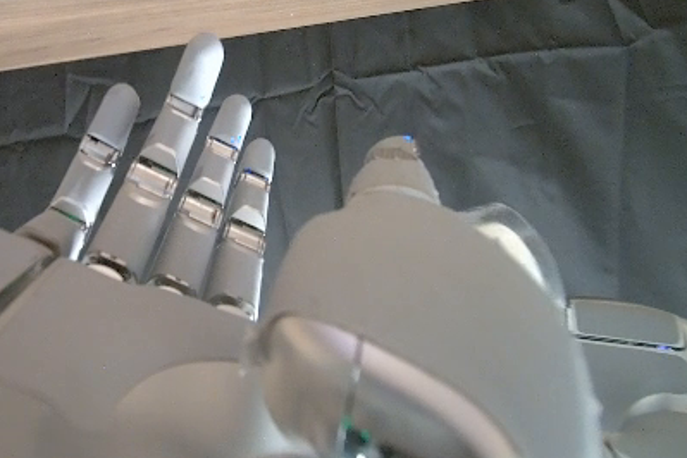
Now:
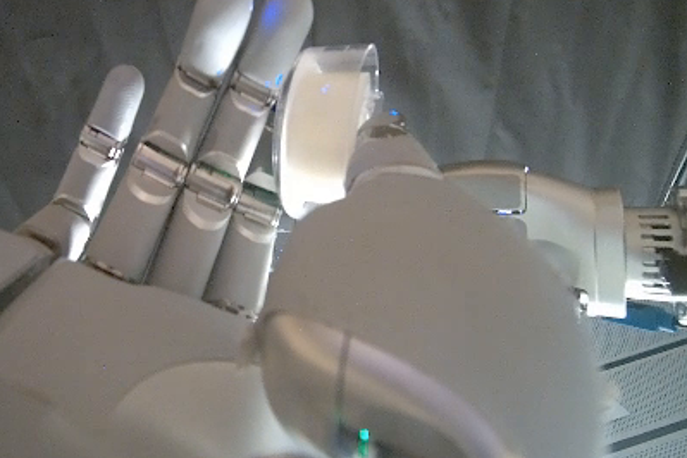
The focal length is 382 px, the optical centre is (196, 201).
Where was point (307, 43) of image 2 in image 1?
hidden
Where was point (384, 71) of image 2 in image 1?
hidden
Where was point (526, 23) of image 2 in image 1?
[642, 213]
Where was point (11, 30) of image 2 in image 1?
hidden
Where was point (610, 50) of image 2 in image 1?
out of view
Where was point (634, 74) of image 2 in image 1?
out of view
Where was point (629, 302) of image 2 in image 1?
out of view
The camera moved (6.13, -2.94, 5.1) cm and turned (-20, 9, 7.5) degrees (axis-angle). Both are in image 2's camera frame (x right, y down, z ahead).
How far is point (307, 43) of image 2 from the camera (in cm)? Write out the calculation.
Match in image 1: hidden, so can't triangulate
Depth ≈ 54.0 cm
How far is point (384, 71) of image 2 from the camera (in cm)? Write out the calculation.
Match in image 1: hidden, so can't triangulate
Depth ≈ 57.3 cm
